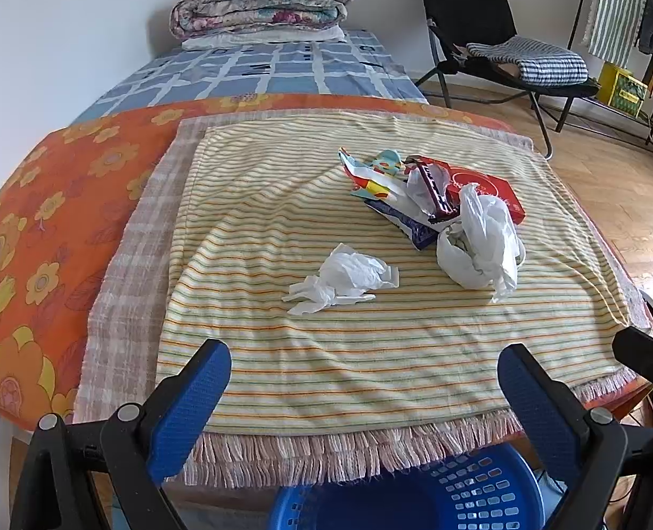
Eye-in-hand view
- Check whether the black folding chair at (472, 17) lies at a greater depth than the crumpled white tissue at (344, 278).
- yes
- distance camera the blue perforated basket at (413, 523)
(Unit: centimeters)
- The blue perforated basket at (413, 523) sits about 36.5 cm away.
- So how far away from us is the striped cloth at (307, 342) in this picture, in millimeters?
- Close to 256 mm.
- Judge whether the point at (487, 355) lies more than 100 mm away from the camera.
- yes
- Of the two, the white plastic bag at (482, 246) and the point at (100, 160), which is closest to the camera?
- The closer one is the white plastic bag at (482, 246).
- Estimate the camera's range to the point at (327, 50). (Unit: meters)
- Approximately 0.988 m.
